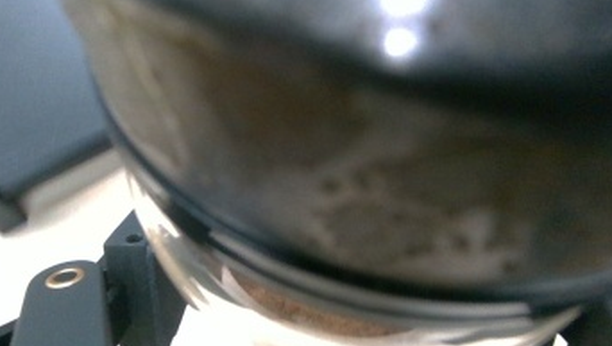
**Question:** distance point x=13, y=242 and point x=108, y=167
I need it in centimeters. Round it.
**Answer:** About 5 cm.

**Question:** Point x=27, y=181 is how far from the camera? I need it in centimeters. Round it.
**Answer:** Somewhere near 16 cm.

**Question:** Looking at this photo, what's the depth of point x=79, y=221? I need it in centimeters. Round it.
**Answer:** Roughly 16 cm from the viewpoint.

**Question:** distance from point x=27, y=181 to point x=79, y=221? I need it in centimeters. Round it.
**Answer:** approx 3 cm

